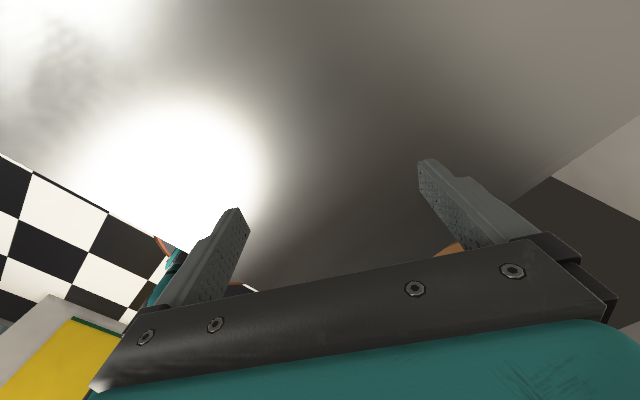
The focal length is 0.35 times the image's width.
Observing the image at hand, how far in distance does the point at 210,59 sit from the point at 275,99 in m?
0.078

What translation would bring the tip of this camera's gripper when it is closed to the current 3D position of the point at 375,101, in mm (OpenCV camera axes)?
(60, -114, 133)

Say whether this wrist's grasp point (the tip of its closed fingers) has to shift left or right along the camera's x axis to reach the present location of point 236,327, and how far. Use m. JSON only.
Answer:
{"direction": "left", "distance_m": 0.025}

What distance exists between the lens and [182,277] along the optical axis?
0.105 meters

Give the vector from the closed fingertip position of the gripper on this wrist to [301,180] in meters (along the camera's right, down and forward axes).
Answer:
(-0.030, -0.026, 0.184)

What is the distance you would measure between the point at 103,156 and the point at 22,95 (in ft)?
0.316

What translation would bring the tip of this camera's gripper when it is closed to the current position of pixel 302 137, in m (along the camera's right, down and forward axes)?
(-0.026, -0.078, 0.154)

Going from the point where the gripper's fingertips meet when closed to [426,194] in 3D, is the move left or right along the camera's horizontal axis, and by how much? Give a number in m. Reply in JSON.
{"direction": "right", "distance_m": 0.055}

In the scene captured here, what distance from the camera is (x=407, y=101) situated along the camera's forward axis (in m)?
0.286

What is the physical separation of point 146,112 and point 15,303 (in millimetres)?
2795

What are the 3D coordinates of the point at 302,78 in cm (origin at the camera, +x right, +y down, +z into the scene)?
(-2.0, -13.6, 27.4)

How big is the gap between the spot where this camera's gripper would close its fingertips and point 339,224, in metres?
0.225

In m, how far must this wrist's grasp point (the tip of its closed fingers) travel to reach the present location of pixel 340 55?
0.191

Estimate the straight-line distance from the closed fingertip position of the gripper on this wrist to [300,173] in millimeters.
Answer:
185

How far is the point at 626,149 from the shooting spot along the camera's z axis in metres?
0.619

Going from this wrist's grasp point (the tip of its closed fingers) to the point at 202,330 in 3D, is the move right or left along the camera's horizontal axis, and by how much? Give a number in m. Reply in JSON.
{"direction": "left", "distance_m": 0.035}

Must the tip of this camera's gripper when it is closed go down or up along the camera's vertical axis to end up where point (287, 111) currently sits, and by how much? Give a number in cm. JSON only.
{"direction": "up", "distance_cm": 10.5}

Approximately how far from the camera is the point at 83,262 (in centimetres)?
167.2

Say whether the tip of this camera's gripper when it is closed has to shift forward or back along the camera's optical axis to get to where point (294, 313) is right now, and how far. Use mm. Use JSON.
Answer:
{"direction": "back", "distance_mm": 93}

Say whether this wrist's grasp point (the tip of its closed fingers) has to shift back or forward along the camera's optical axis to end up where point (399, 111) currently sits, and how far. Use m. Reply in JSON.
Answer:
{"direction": "forward", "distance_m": 0.138}
